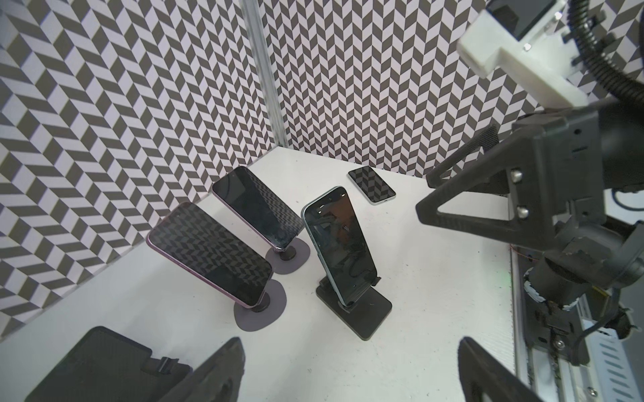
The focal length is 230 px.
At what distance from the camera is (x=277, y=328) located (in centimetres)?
34.3

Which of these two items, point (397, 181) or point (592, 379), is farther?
point (397, 181)

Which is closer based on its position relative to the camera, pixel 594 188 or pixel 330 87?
pixel 594 188

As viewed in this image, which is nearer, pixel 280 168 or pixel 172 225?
pixel 172 225

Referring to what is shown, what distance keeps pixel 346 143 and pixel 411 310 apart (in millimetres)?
530

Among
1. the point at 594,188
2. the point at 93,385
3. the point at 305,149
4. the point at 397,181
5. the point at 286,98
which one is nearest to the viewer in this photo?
the point at 594,188

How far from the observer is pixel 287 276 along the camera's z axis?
40.8 centimetres

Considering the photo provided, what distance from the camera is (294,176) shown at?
25.22 inches

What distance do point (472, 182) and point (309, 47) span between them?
0.643m

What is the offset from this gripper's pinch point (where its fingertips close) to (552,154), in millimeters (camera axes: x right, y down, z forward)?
(112, -84, 28)

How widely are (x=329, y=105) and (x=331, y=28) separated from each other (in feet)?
0.565

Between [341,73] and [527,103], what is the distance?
44.1 cm

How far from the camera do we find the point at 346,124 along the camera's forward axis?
0.691 metres

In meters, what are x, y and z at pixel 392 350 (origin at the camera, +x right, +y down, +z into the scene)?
(0.064, 0.172, 0.316)

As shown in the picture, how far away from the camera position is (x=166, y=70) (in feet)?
1.548

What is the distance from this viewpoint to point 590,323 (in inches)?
12.90

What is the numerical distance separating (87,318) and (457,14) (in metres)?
0.845

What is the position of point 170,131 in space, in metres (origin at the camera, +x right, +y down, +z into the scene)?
(-0.397, -0.185, 0.505)

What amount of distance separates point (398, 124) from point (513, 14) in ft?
1.653

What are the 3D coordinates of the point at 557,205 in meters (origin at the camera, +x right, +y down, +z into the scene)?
(0.121, -0.008, 0.129)

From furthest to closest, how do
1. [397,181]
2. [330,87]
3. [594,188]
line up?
[330,87] > [397,181] > [594,188]

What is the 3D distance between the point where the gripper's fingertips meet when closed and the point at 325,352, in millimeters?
257

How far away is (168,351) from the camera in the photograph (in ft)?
1.069

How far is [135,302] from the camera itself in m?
0.382

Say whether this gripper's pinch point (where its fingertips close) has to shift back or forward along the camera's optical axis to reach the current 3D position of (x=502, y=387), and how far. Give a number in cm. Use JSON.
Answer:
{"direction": "back", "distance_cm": 3.0}

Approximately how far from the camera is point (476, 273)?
1.312ft

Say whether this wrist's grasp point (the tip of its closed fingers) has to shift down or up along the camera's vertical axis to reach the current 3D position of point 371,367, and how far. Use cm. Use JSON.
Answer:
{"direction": "down", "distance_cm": 13.5}
